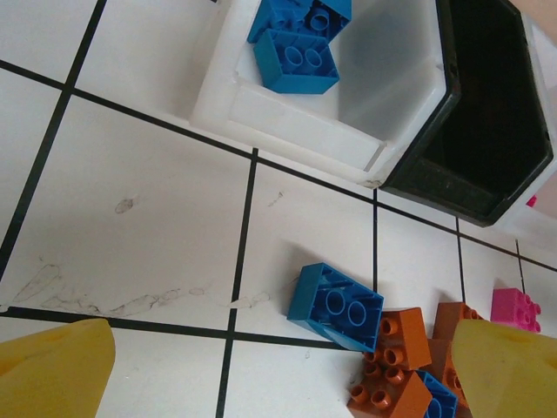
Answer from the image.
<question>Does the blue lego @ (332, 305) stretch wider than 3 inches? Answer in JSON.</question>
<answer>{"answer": false}</answer>
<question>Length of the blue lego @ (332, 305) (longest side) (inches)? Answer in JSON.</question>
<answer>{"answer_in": 2.0}</answer>
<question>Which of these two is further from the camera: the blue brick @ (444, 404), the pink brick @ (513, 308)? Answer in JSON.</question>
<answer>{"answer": "pink brick"}</answer>
